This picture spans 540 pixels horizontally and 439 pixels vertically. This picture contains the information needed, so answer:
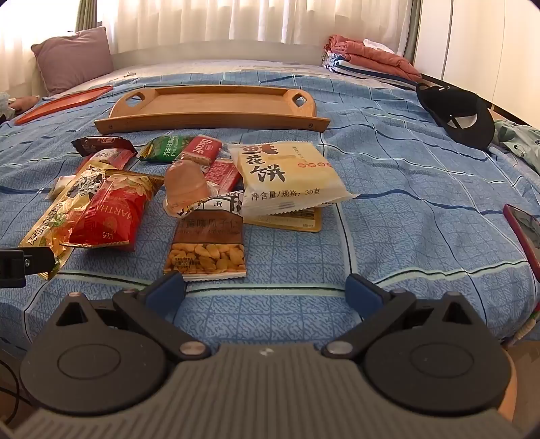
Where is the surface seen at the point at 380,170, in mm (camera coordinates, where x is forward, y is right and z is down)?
(288, 140, -56)

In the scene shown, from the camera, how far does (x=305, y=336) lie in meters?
0.120

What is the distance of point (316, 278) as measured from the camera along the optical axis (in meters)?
0.151

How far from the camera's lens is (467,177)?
0.311 m

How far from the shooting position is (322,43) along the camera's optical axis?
54.77 inches

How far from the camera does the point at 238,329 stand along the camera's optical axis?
0.400 feet

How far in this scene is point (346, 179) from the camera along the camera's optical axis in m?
0.258

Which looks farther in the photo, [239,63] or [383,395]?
[239,63]

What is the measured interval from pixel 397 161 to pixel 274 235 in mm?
236

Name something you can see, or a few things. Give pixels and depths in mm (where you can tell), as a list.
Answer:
- red phone (524,232)
- pale flower-cake packet (287,176): 194 mm
- pink jelly cup (185,186): 190 mm
- empty wooden tray (216,104): 439 mm
- black cap (455,114): 568 mm
- sunflower-seed packet (207,243): 160 mm

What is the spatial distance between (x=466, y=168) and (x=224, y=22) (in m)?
1.620

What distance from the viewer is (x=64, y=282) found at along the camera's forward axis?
13.0 cm

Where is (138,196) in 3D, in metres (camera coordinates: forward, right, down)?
(0.168, -0.094, -0.014)

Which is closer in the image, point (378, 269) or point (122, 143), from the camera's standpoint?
point (378, 269)

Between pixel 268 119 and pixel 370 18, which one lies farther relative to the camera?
pixel 370 18

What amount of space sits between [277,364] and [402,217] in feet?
0.619

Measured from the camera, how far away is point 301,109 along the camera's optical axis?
40.9cm

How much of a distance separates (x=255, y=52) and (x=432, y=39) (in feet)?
3.769
